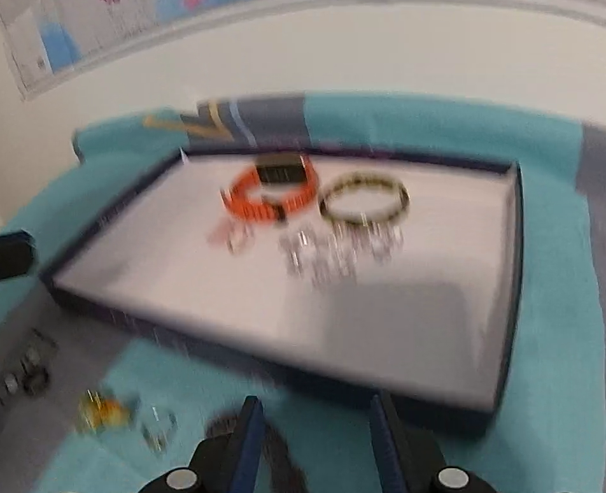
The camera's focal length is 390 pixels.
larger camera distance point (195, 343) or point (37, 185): point (37, 185)
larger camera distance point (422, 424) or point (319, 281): point (319, 281)
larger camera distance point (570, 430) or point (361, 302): point (361, 302)
